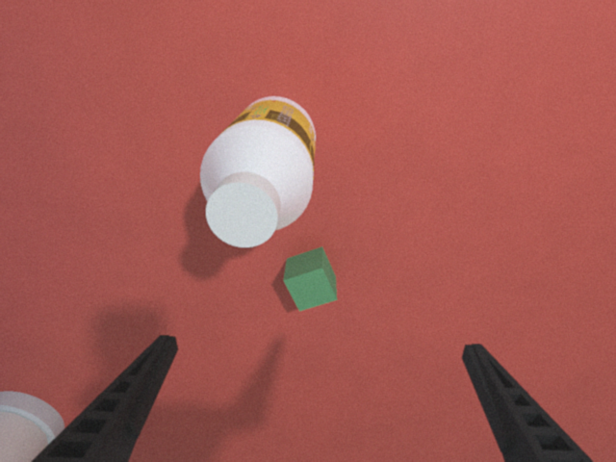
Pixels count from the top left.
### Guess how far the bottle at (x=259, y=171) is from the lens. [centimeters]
~16.7 centimetres

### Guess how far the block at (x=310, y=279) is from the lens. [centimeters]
~29.1 centimetres

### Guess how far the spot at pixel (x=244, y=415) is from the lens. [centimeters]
~41.7 centimetres

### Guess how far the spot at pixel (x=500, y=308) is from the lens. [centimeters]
~33.8 centimetres

